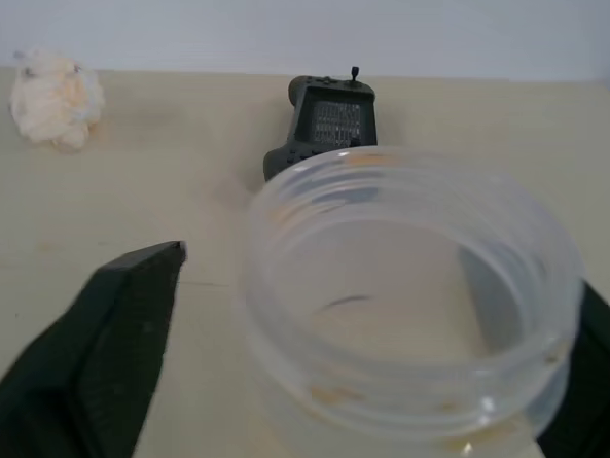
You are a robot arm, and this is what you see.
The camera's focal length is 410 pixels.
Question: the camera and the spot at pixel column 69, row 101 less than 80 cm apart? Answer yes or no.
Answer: Yes.

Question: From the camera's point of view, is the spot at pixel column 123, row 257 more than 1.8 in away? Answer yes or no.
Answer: Yes.

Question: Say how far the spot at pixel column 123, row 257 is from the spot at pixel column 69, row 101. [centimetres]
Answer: It comes to 37.3 cm.

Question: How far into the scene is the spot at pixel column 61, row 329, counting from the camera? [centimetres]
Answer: Estimated at 6.3 cm.

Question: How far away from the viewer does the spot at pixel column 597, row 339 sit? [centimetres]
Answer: 6.7 cm, roughly.

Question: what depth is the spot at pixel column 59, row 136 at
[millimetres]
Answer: It's roughly 391 mm from the lens.

